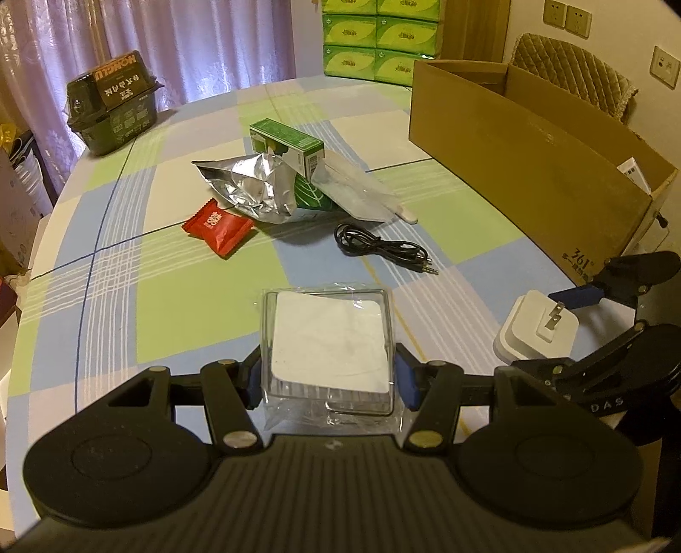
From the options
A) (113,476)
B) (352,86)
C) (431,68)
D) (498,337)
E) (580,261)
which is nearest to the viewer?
(113,476)

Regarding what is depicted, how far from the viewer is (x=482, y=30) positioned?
2.273 feet

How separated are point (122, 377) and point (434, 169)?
0.413 m

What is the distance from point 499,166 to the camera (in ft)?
0.981

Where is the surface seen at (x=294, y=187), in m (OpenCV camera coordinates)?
(-0.037, -0.079, 0.289)

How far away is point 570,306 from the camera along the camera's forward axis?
21.3 centimetres

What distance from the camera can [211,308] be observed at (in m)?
0.254

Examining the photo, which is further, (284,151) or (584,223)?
(284,151)

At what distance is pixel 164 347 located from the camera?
0.749 feet

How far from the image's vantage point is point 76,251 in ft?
1.004

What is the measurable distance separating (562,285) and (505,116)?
7.02 inches

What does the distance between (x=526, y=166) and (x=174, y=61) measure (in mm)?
1503

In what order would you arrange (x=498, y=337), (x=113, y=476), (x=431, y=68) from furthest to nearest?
(x=431, y=68), (x=498, y=337), (x=113, y=476)

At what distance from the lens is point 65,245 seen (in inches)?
12.37

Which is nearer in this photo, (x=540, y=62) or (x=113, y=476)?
(x=113, y=476)

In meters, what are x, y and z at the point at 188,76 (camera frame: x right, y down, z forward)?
(-0.686, -0.923, 1.174)

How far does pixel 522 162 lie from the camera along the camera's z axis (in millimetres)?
265

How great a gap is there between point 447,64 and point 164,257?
17.11 inches

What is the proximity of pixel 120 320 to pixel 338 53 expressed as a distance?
68.5 cm

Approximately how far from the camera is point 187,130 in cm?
49.6

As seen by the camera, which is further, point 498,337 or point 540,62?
point 540,62

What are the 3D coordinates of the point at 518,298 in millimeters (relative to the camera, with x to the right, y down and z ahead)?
(150, 22, 229)

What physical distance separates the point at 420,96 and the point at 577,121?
0.248 meters
